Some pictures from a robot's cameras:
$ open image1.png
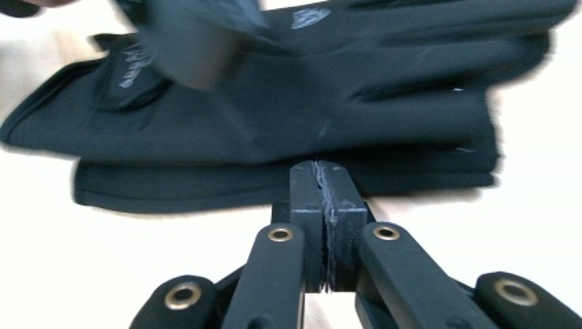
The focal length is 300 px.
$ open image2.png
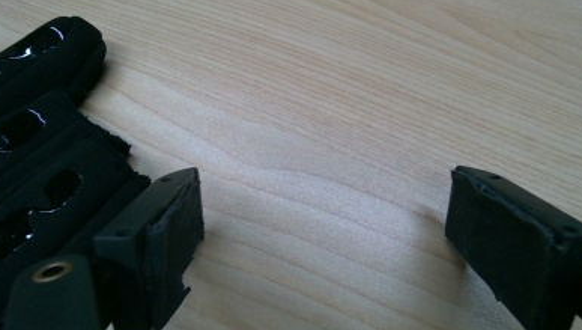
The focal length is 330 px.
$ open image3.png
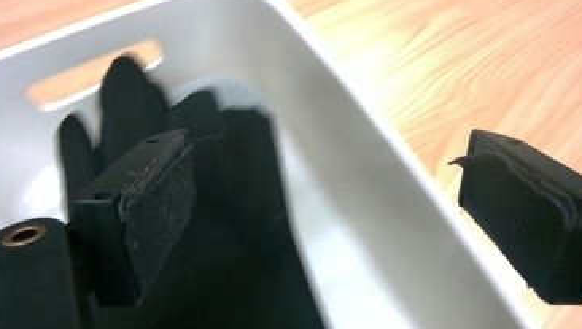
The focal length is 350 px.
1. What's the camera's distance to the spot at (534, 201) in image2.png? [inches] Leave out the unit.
2.7
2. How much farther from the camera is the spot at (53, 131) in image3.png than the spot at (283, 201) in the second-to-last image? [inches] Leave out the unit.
3.4
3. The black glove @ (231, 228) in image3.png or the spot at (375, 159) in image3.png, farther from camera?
black glove @ (231, 228) in image3.png
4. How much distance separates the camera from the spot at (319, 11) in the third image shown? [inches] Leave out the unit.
12.0
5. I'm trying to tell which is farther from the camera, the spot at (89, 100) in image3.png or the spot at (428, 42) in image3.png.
spot at (428, 42) in image3.png
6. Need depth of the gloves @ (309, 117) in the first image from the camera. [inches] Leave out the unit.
4.7
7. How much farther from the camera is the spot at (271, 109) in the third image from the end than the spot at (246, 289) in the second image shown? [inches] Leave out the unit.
1.1
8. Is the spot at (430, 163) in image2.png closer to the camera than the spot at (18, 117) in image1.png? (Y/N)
Y
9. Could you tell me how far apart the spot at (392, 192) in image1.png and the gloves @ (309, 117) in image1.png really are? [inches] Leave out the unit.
1.8
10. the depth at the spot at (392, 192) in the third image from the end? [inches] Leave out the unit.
4.8
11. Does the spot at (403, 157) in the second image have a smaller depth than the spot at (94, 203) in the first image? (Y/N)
Y
